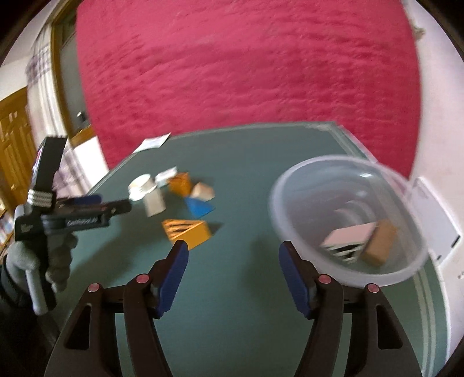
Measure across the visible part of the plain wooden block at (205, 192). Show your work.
True size ≈ 3.7 cm
Opposite edges: (192, 189), (214, 195)
Apparent size = √((214 − 192)² + (195 − 189)²) = 23 px
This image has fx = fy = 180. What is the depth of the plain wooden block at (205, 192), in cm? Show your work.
Distance from the camera = focal length × true size / apparent size = 180 × 3.7 / 23 = 29.0 cm
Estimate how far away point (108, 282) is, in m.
0.18
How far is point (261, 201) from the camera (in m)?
0.26
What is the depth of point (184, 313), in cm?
14.5
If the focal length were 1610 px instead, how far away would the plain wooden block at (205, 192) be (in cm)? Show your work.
Distance from the camera = focal length × true size / apparent size = 1610 × 3.7 / 23 = 259.0 cm
